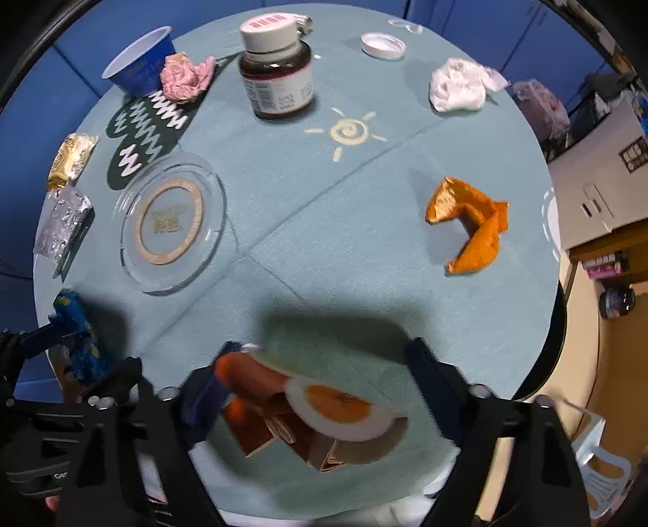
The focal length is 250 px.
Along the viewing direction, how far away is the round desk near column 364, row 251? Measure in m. ~0.126 m
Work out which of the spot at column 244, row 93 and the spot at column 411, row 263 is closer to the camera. The spot at column 411, row 263
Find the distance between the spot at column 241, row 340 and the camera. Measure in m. ~0.120 m
